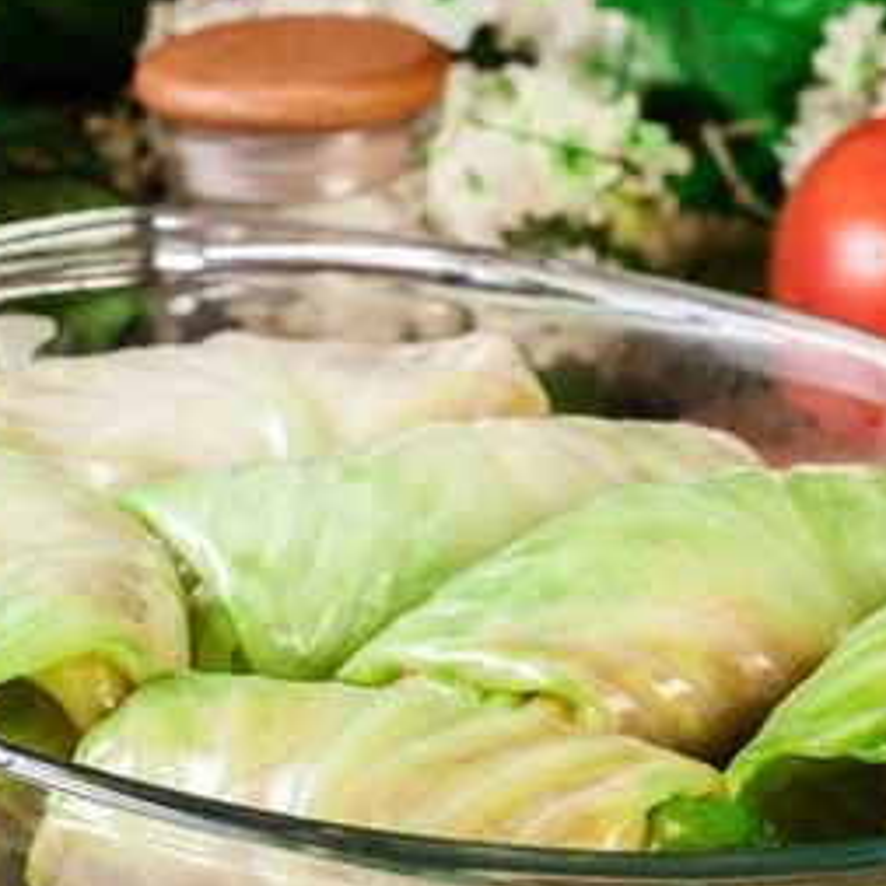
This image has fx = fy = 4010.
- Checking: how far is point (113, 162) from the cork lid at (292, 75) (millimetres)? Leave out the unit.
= 93
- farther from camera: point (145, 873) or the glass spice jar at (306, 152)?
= glass spice jar at (306, 152)
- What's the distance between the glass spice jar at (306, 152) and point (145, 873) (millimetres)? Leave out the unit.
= 301
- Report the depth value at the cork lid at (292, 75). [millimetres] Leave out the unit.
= 782
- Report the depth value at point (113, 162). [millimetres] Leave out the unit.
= 862
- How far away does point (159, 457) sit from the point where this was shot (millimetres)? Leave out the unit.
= 635
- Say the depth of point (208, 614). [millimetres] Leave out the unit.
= 594
